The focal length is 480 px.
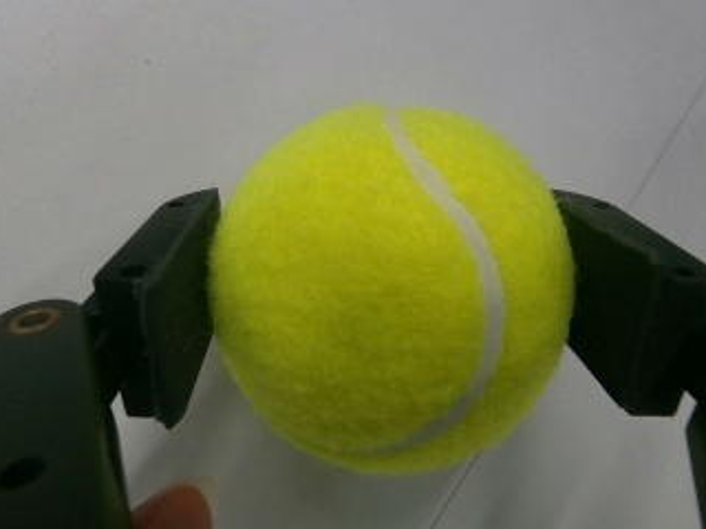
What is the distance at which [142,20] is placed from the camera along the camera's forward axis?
0.14m

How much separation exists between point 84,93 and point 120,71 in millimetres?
12

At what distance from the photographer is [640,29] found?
0.18 m

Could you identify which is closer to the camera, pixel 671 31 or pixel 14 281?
pixel 14 281

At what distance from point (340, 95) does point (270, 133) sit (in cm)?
2.5

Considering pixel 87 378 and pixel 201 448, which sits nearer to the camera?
pixel 87 378

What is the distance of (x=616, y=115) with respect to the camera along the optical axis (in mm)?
162

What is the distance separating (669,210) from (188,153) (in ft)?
0.49

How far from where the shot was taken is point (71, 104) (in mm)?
127

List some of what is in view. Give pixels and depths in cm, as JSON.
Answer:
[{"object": "ball", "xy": [391, 287], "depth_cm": 7.1}]

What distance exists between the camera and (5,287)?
0.359 feet

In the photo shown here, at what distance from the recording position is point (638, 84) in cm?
16.9

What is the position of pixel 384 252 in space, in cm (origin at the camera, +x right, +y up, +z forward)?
(0.5, 0.2, 7.1)

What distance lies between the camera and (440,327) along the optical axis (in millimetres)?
72

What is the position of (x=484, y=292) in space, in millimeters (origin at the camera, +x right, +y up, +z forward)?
(20, -4, 73)

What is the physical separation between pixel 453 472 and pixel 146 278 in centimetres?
8.5

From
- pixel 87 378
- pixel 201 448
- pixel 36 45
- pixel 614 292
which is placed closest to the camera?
pixel 87 378

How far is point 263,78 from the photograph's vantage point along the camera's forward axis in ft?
0.46
